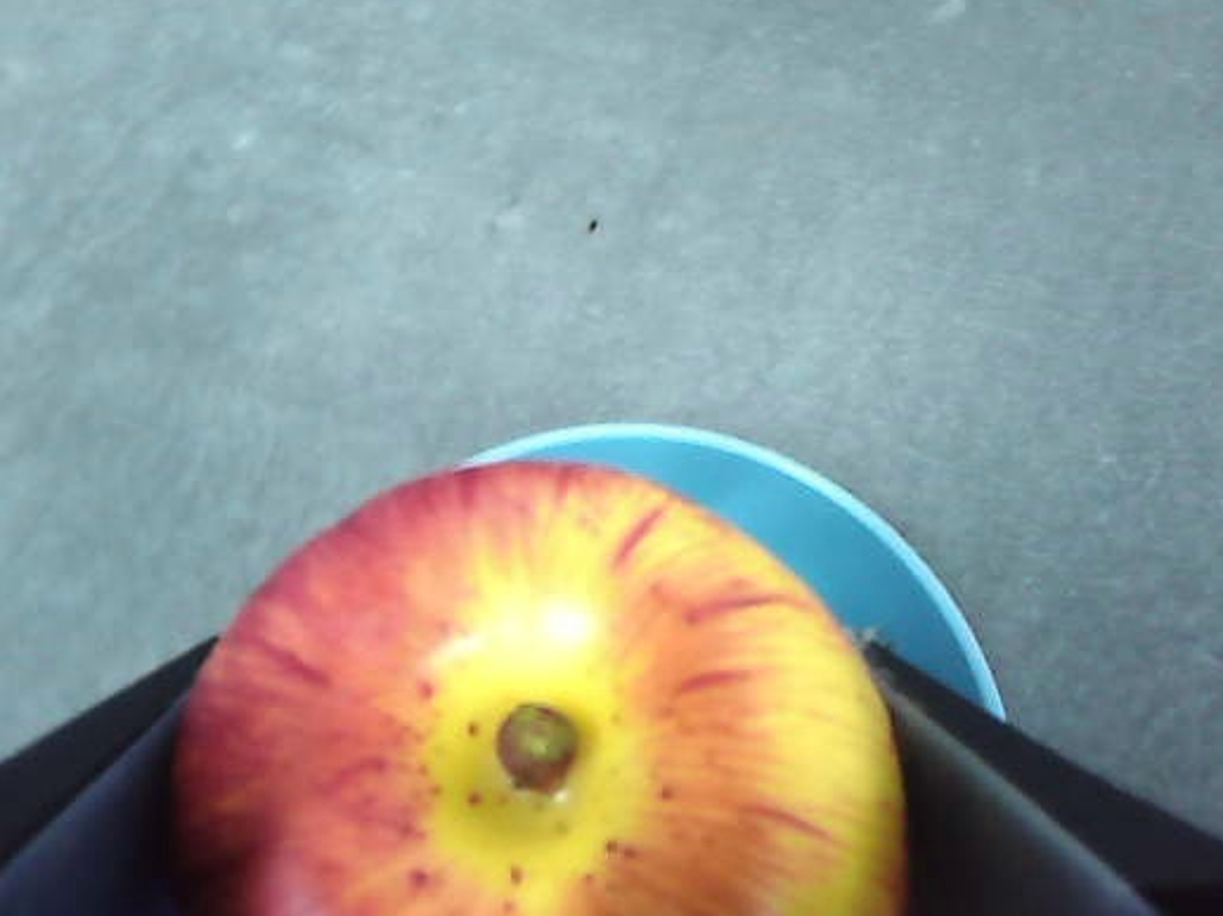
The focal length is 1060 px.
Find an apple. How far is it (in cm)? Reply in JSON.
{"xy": [533, 704], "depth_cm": 9.0}
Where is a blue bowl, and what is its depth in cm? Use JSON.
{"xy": [874, 581], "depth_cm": 19.0}
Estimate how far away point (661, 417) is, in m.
0.263
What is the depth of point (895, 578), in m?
0.185
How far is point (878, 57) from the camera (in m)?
0.311
